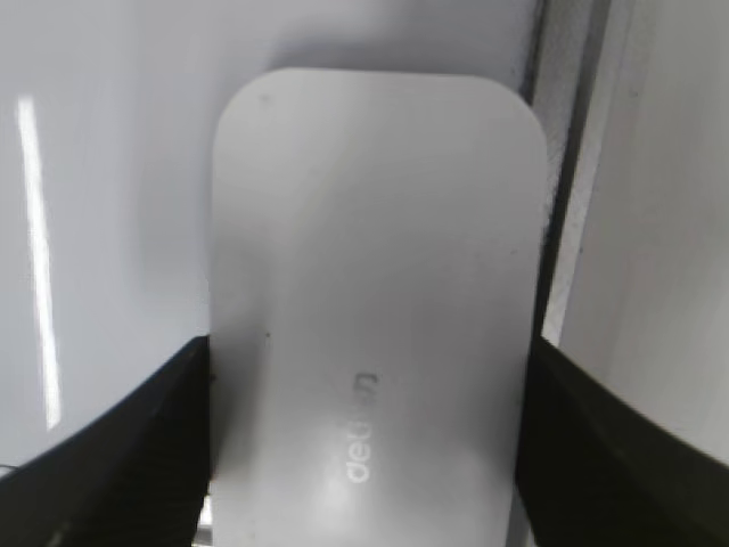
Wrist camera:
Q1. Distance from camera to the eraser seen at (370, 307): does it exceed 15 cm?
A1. No.

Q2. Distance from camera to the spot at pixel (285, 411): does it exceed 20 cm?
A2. No.

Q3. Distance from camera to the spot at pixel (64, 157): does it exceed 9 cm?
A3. Yes.

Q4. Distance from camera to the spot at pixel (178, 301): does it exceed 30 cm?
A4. No.

